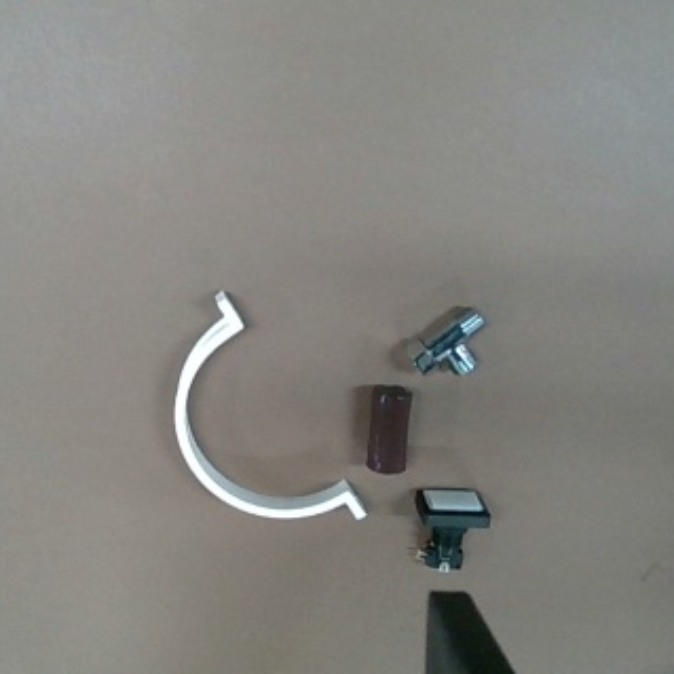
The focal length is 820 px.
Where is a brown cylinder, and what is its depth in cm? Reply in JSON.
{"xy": [387, 444], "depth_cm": 59.9}
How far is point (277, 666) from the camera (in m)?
0.668
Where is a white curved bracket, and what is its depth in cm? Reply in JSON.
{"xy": [275, 508], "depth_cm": 61.5}
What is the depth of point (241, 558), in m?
0.646
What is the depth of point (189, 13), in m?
0.557
